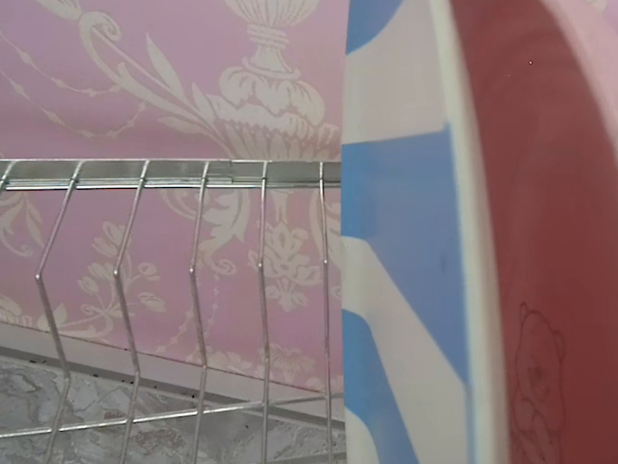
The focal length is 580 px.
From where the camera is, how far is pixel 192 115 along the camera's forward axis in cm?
40.0

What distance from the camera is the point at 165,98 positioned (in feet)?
1.307

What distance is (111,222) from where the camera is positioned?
500mm

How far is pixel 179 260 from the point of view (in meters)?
0.504

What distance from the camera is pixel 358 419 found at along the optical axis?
19.6cm

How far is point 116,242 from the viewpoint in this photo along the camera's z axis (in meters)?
0.513

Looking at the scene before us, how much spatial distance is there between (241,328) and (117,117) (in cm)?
20.0

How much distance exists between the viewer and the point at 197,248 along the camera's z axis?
48.8cm

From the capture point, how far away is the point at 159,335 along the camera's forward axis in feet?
1.920

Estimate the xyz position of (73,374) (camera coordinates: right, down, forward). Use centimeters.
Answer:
(-19.2, 11.4, 59.0)

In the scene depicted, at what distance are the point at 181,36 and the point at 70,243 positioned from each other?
234 millimetres

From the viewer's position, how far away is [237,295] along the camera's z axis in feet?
1.674

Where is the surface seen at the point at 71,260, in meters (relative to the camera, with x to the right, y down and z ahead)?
(-0.183, 0.019, 0.549)

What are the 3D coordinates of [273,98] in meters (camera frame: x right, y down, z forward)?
(-0.017, -0.077, 0.369)
